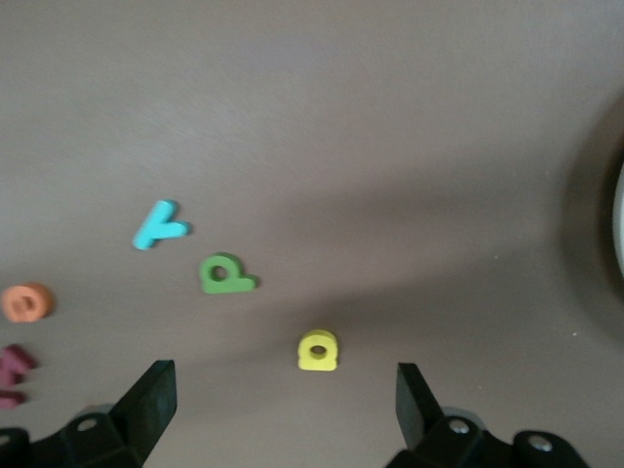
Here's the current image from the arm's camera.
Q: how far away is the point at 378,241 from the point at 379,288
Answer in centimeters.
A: 3.0
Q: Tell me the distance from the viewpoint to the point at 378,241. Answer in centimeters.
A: 23.3
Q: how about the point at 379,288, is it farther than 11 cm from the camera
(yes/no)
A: yes
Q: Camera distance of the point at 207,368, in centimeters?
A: 25.4
